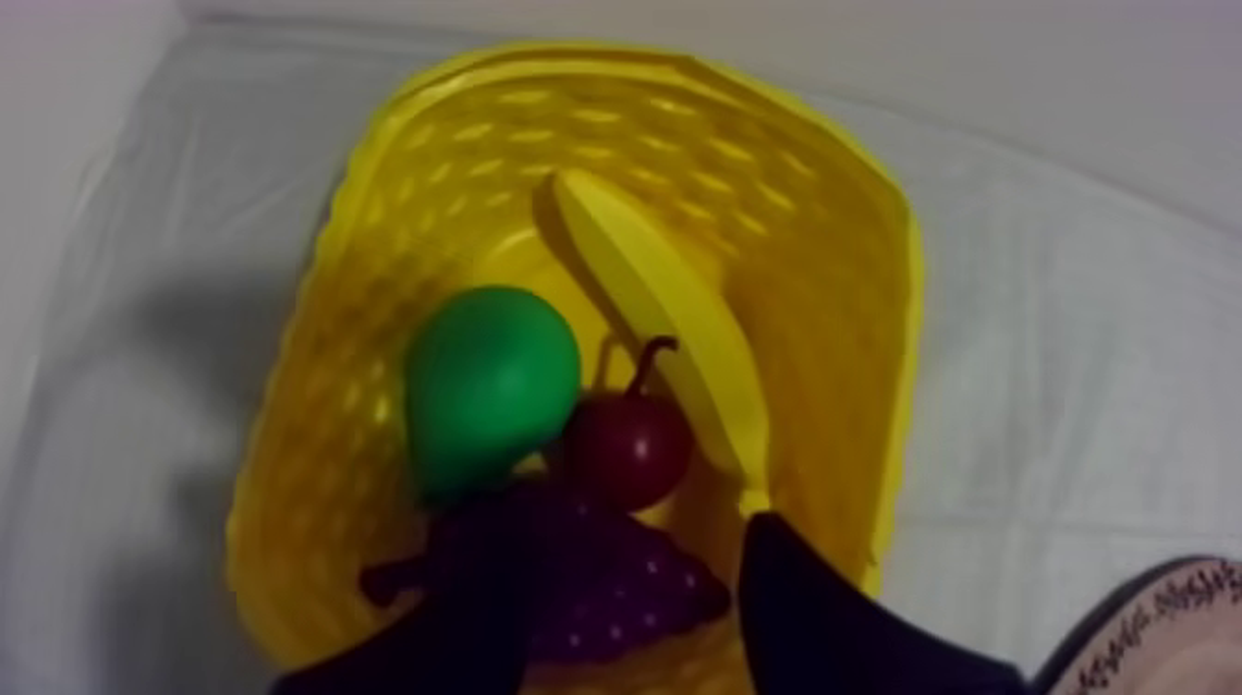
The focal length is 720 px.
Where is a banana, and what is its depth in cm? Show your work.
Pixel: (669, 305)
Endpoints: (586, 172), (766, 460)
Size in the image = sqrt((766 - 586)**2 + (460 - 172)**2) = 340 px
Actual size ~ 14.1 cm
Distance = focal length * actual size / size in the image = 720 * 14.1 / 340 = 29.9 cm
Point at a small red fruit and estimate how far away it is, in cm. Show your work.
Pixel: (627, 437)
Endpoints: (608, 393), (682, 476)
Size in the image = sqrt((682 - 608)**2 + (476 - 393)**2) = 111 px
Actual size ~ 4.4 cm
Distance = focal length * actual size / size in the image = 720 * 4.4 / 111 = 28.5 cm
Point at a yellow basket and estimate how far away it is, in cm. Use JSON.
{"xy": [779, 204], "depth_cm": 28.0}
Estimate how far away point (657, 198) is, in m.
0.308
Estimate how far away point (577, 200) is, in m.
0.295
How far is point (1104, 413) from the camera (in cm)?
33.7
